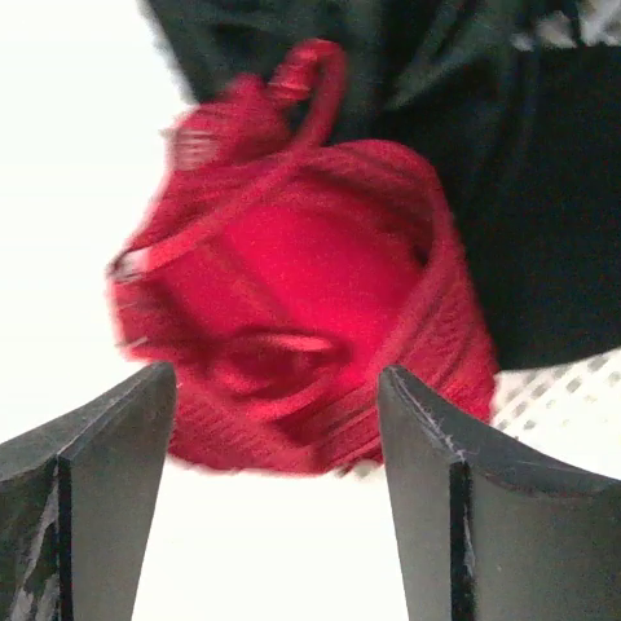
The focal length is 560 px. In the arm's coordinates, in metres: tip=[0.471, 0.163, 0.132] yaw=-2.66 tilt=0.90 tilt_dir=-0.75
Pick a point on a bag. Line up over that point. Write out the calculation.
Bag: at (289, 278)
Going straight down, the gripper lands at: (349, 352)
Offset right in the picture ≈ -0.021 m
Offset up in the picture ≈ 0.028 m
Picture right, in the arm's axes = (cos(yaw), sin(yaw)) = (cos(-2.66), sin(-2.66)) = (-0.886, -0.463)
Picture up, in the arm's axes = (-sin(yaw), cos(yaw)) = (0.463, -0.886)
Move = offset right * picture right + offset up * picture up = -0.021 * (-0.886, -0.463) + 0.028 * (0.463, -0.886) = (0.032, -0.015) m
Target = tip + move = (0.471, 0.163) + (0.032, -0.015) = (0.503, 0.148) m
Length of the move = sqrt(0.032^2 + (-0.015)^2) = 0.035 m
Lined up before moving (within 0.02 m)? 0.035 >= 0.02, so no
